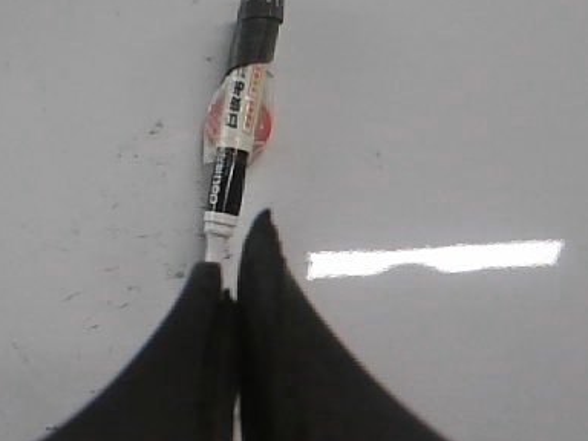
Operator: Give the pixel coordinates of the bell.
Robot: not found
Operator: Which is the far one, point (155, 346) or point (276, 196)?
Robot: point (276, 196)
